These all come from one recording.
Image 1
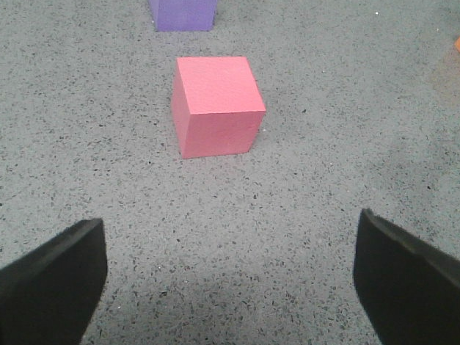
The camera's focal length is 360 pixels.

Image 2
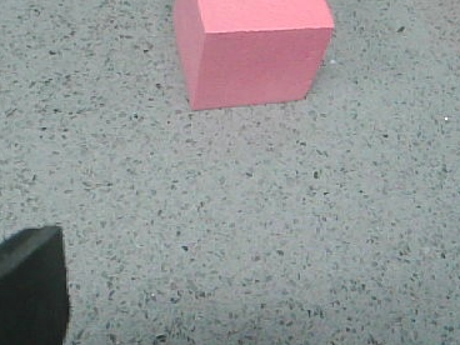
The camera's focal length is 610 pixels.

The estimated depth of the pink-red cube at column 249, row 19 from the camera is 0.260 m.
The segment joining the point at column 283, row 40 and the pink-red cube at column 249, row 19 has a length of 0.018 m.
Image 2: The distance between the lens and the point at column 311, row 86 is 0.319 m.
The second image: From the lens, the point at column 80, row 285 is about 0.255 m away.
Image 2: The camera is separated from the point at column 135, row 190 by 0.277 m.
